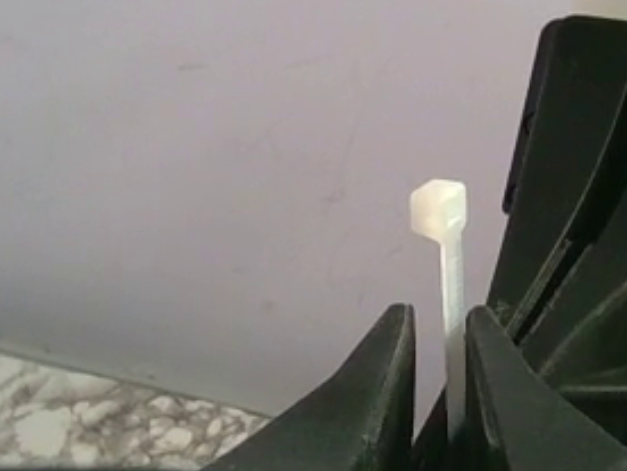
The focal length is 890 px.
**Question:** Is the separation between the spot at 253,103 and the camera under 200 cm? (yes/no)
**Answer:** Yes.

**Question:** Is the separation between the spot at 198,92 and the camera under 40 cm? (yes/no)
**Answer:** No.

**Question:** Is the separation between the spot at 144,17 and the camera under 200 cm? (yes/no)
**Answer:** Yes.

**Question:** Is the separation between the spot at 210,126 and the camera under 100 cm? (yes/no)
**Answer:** Yes.

